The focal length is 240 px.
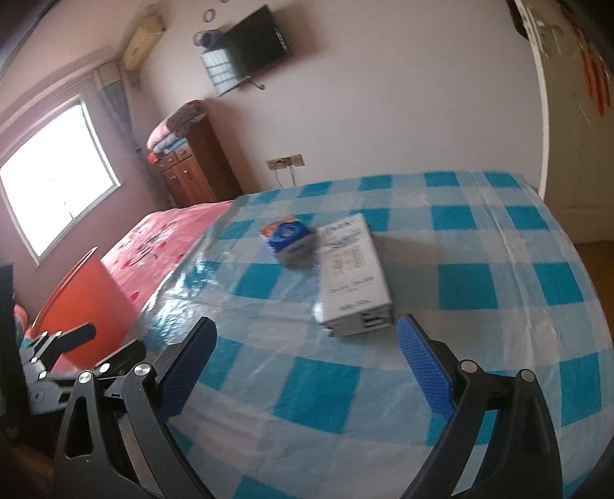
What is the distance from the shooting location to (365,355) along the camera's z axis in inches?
6.57

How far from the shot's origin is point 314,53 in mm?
1004

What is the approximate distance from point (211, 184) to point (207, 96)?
808 millimetres

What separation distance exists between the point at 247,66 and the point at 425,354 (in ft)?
5.584

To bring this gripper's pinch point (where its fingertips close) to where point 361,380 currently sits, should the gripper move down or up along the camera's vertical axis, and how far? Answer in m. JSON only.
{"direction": "down", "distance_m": 0.055}

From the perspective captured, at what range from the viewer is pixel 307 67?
1095mm

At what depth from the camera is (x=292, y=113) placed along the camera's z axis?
1.380 m

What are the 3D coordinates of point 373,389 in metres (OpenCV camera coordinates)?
(0.045, 0.096, 0.143)

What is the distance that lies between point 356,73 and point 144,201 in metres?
2.568

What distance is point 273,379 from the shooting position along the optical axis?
0.172 meters

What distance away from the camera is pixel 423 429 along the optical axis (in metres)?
0.108

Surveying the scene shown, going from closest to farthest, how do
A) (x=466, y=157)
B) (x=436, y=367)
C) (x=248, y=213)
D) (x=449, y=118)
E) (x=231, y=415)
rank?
(x=436, y=367), (x=231, y=415), (x=248, y=213), (x=449, y=118), (x=466, y=157)

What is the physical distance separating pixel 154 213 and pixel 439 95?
6.401 ft

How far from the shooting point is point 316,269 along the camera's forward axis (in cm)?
25.9

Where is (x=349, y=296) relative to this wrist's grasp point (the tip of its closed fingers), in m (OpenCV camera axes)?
(0.029, -0.004, 0.048)

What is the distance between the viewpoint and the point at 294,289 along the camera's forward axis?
0.246 meters

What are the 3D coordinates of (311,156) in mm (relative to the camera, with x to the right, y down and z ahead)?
(11, -685, 1564)

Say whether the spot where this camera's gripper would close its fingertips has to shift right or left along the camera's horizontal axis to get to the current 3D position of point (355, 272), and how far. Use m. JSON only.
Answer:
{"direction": "right", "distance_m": 0.037}

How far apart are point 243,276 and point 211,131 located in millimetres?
2025

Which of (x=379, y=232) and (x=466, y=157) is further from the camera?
(x=466, y=157)

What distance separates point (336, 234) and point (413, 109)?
1.209 m

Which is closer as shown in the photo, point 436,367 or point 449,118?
point 436,367

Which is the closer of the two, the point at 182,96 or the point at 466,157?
the point at 466,157

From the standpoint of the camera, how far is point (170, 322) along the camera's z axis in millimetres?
261

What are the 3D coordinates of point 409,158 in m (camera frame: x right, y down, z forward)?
(0.588, -0.566, 1.232)

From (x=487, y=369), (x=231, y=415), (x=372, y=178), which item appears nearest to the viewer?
(x=487, y=369)

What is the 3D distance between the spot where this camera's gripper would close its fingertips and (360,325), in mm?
66
